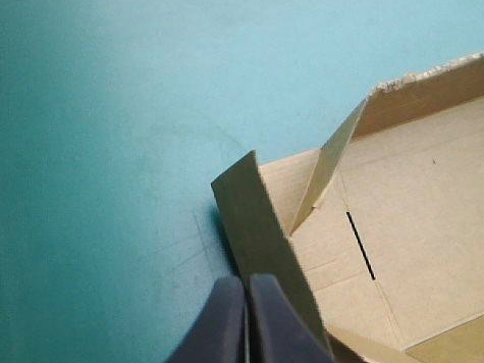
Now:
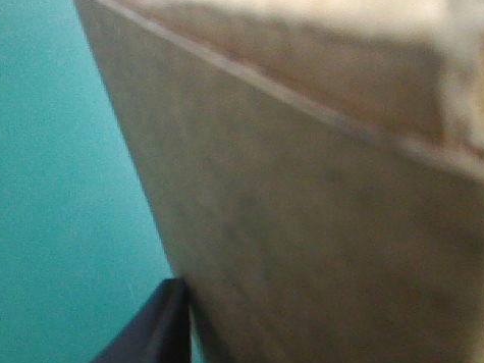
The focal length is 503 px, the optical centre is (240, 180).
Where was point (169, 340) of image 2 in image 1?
on the gripper
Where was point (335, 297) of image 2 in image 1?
on the gripper
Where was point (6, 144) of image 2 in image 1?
[97, 83]
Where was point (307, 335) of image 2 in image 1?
on the gripper
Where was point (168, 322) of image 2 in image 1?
on the gripper
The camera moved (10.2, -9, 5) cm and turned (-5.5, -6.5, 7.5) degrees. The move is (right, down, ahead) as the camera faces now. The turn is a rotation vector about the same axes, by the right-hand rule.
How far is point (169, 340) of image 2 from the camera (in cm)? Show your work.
In image 1: it moves with the camera, so can't triangulate
Depth ~ 9.3 cm
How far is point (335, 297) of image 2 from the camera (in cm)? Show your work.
In image 1: it moves with the camera, so can't triangulate
Depth ~ 5.5 cm
